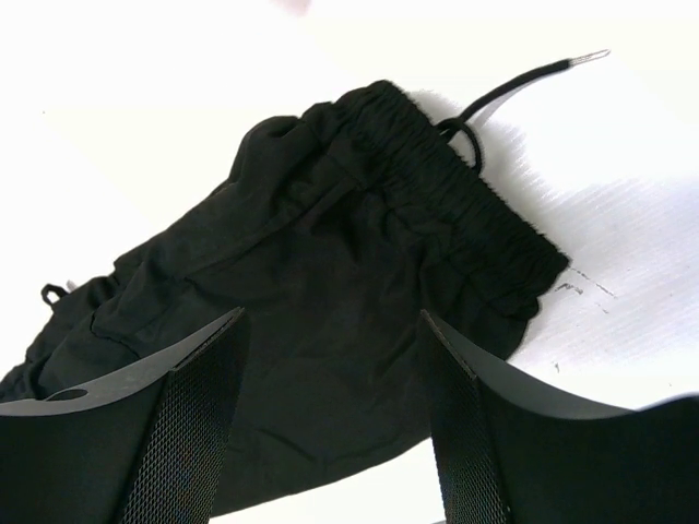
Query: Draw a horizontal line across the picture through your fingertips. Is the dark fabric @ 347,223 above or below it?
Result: above
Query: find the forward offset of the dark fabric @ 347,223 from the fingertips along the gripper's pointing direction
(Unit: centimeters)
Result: ~9.6 cm
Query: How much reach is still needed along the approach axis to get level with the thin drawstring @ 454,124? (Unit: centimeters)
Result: ~13.1 cm
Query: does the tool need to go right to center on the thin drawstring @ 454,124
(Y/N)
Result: Y
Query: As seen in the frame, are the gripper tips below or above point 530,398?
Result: above
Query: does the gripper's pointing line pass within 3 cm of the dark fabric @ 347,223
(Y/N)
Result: N
